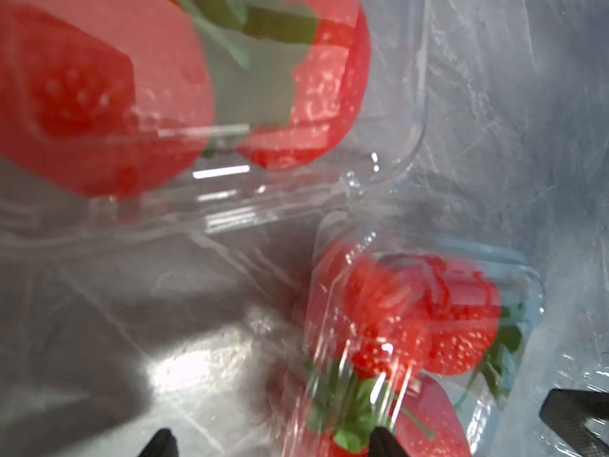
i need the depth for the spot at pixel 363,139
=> 12.7 centimetres.
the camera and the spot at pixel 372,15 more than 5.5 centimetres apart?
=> Yes.
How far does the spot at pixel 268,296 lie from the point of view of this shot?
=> 11.6 centimetres.
